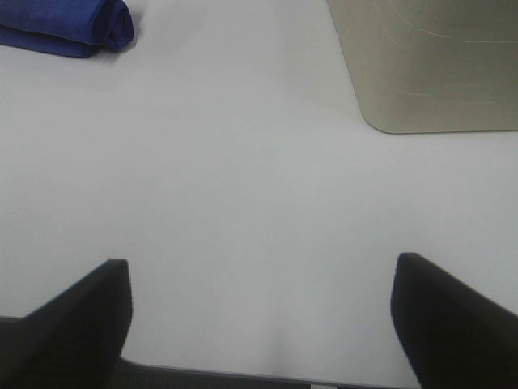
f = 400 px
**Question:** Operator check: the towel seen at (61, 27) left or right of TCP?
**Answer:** Left

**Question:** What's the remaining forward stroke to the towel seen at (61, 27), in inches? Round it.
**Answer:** Roughly 14 in

